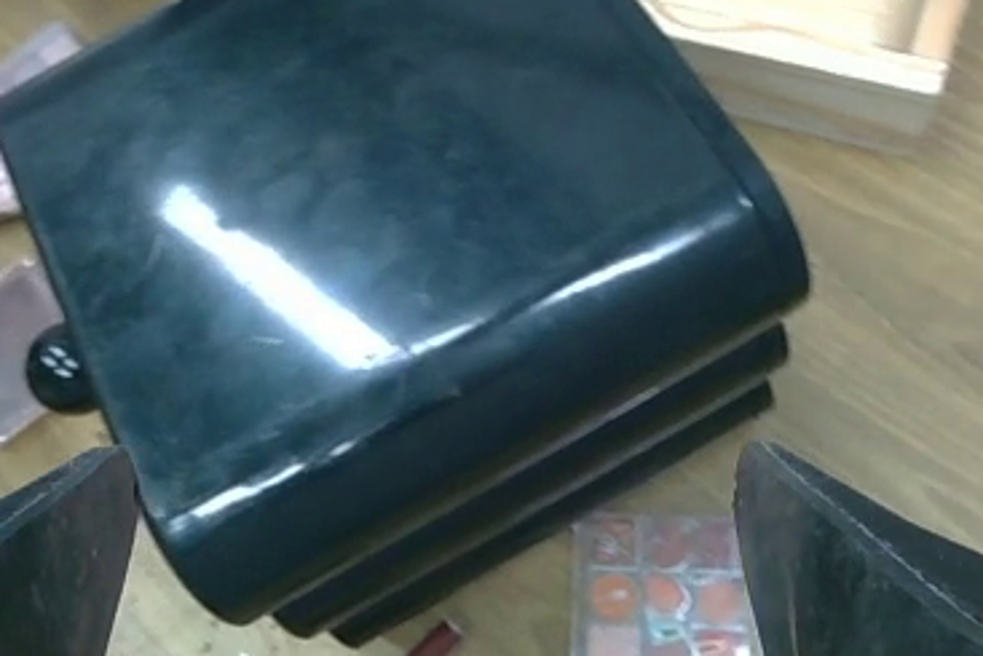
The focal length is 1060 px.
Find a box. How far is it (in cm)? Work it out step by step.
Position in the image: (387, 218)
Edge pixels: (105, 416), (695, 77)
Apparent size = √((695 - 105)² + (416 - 77)²) = 680 px
Physical size ≈ 18.7 cm
Depth = focal length × physical size / apparent size = 1060 × 18.7 / 680 = 29.1 cm
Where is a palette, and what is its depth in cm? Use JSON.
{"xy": [662, 598], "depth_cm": 41.6}
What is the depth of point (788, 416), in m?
0.438
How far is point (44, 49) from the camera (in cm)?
57.1
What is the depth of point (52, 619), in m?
0.120
